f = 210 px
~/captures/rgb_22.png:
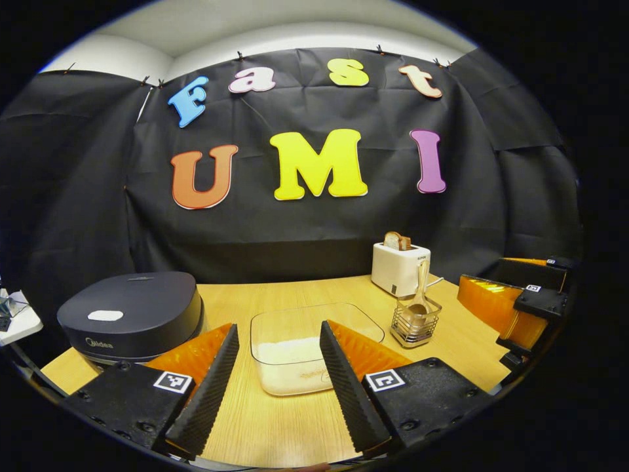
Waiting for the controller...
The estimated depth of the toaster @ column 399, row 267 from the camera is 533 mm.
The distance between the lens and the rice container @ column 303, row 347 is 323 mm.
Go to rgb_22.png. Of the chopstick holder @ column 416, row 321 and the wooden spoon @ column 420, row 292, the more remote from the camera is the wooden spoon.
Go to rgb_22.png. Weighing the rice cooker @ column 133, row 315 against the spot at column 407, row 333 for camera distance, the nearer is the rice cooker @ column 133, row 315.
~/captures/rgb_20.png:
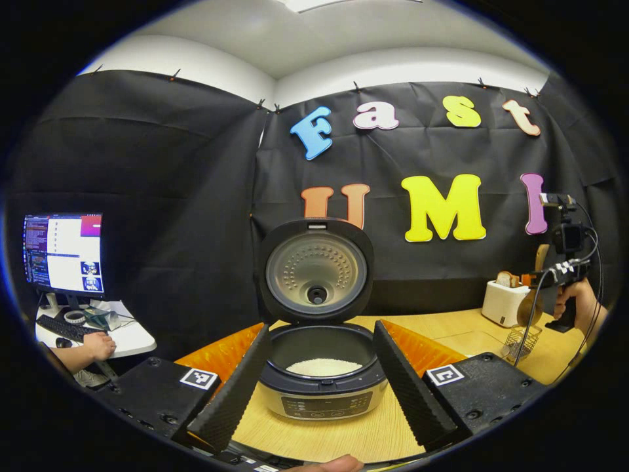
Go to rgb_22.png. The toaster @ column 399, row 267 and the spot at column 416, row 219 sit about 290 mm from each other.
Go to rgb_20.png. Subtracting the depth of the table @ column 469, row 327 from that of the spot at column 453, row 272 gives 174 mm.
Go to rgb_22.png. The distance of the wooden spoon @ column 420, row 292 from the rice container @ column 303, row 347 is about 250 mm.
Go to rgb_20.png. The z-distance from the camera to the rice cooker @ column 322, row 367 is 327 mm.
